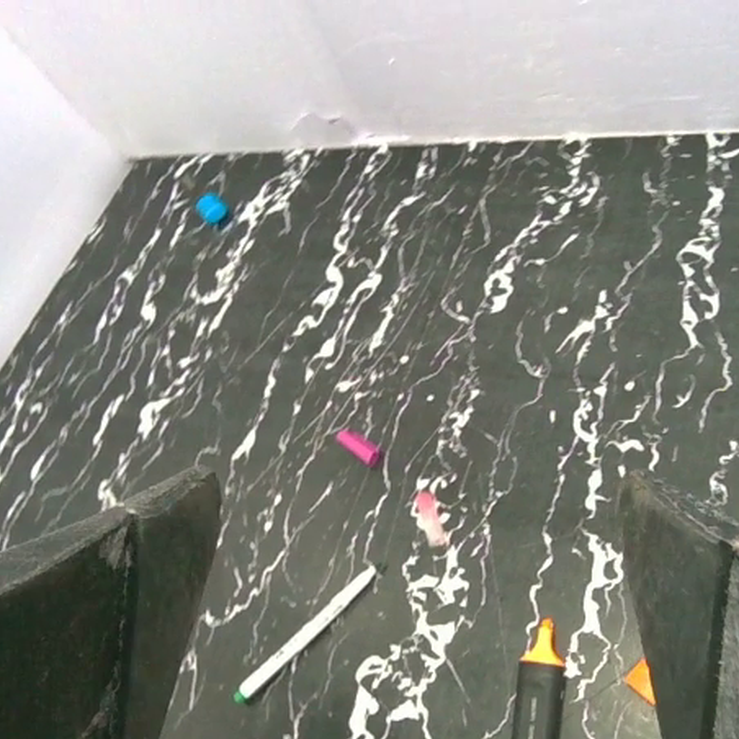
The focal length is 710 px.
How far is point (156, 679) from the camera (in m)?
0.116
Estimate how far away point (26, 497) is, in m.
0.670
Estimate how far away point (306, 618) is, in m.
0.507
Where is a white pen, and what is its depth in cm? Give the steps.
Location: (304, 636)
Endpoints: (235, 701), (377, 568)
Apparent size = √((377 − 235)² + (701 − 568)²) = 195 px
True size ≈ 13.1 cm
Depth = focal length × true size / apparent size = 710 × 13.1 / 195 = 47.7 cm
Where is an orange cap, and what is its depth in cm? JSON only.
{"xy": [540, 654], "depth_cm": 42.6}
